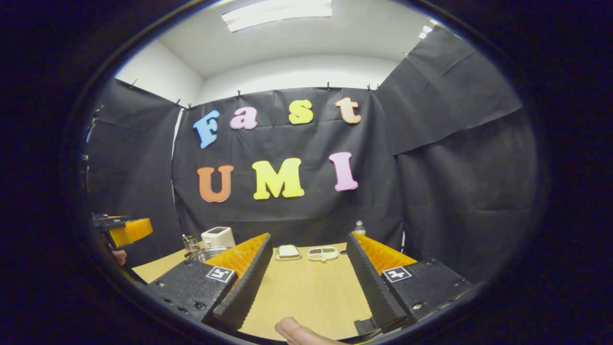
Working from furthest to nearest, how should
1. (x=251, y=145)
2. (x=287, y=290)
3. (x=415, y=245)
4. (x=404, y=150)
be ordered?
1. (x=251, y=145)
2. (x=404, y=150)
3. (x=415, y=245)
4. (x=287, y=290)

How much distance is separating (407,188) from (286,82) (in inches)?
71.73

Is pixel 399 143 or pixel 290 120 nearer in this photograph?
pixel 399 143

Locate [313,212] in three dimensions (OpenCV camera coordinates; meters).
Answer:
(0.045, 0.276, 1.037)

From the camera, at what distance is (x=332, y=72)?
1.614 m

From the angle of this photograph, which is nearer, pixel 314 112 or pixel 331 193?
pixel 331 193

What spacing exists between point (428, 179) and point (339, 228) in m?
0.705

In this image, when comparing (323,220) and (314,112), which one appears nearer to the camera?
(323,220)

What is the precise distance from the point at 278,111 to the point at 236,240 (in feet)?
3.957

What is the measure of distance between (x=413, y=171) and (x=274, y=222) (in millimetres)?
1024

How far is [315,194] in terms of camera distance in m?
1.063

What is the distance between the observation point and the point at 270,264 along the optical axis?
0.641 metres

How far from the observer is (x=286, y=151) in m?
1.121

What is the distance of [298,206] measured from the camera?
1.050 meters

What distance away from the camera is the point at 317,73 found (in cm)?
161.2

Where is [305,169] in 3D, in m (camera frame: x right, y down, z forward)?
(-0.011, -0.055, 1.101)

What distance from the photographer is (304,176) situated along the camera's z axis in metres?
1.093

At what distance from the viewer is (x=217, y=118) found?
1091mm

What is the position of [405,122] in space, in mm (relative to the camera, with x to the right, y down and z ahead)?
(692, -427, 863)

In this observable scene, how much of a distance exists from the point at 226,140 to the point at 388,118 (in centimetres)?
133.0

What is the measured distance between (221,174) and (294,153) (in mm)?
577

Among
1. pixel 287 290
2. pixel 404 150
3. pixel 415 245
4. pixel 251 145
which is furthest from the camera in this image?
pixel 251 145

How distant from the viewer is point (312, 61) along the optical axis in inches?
65.91
